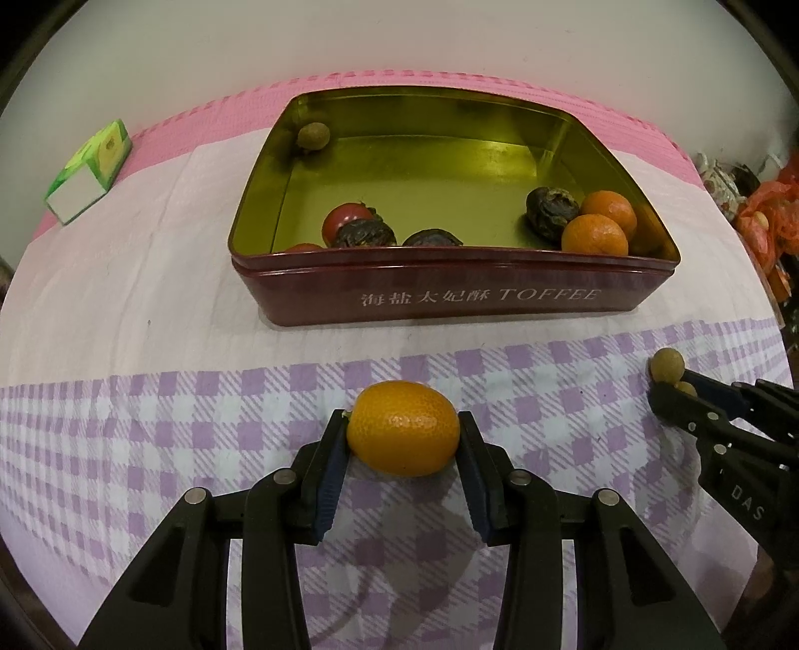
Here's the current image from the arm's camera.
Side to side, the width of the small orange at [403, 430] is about 39 millimeters.
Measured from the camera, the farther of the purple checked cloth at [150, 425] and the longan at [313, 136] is the longan.
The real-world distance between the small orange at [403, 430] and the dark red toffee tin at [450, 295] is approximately 63 millimeters.
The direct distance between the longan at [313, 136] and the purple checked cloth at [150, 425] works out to 224 millimeters.
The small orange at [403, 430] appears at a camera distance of 96 millimeters.
